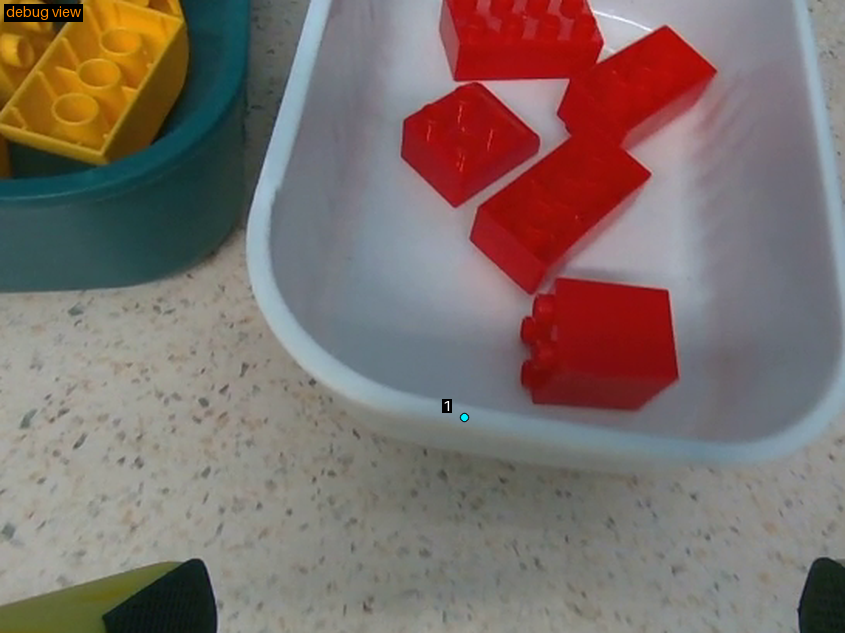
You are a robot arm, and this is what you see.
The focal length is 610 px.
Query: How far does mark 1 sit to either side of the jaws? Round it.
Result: Left by 1 cm.
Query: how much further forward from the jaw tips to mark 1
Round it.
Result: 5 cm.
